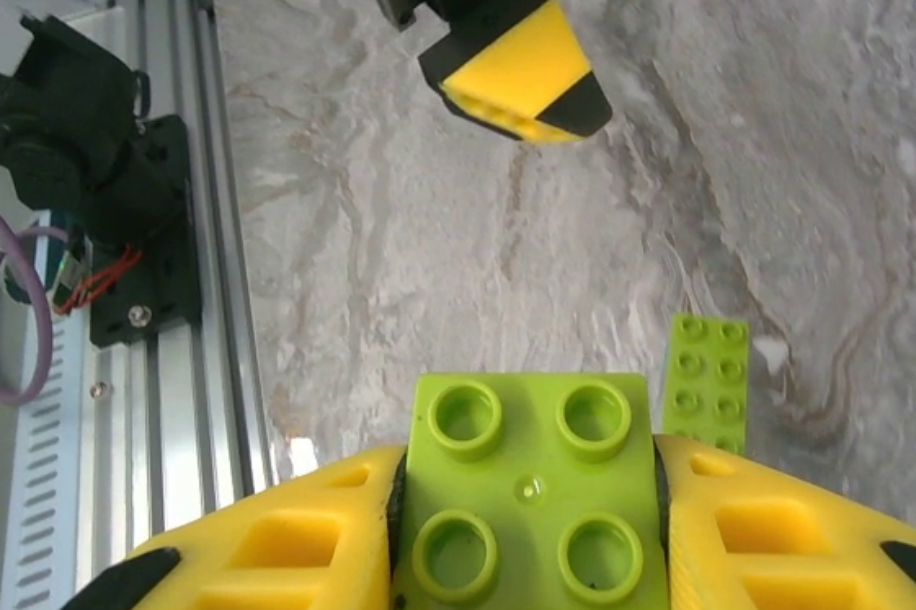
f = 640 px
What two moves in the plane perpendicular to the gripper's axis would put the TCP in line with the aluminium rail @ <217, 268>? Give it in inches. The in-plane displacement from the gripper axis to the aluminium rail @ <217, 268> amounts to 8.3 inches left and 5.5 inches down.
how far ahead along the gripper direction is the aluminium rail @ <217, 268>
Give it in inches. 12.7 inches in the pointing direction.
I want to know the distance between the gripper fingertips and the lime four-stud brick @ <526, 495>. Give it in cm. About 1.3 centimeters from the lime four-stud brick @ <526, 495>.
